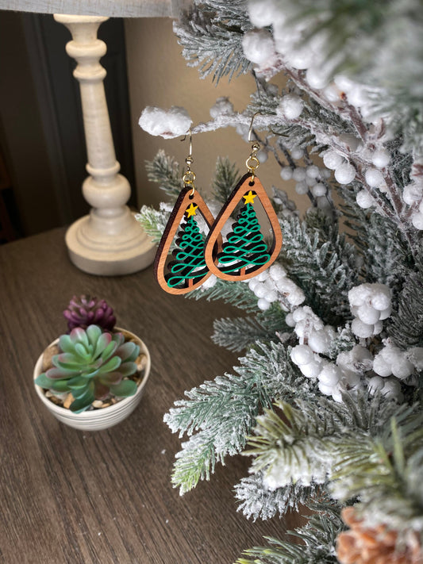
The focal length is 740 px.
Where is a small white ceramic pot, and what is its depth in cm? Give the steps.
Position in the image: (96, 414)
Edges: (51, 412), (146, 382)
Span in pixels = sqrt((146 - 51)^2 + (412 - 382)^2) = 100 px
Physical span ≈ 8.2 cm
Depth = focal length * physical span / span in pixels = 740 * 8.2 / 100 = 60.7 cm
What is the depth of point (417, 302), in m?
0.457
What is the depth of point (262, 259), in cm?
49.2
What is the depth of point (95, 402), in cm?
60.7
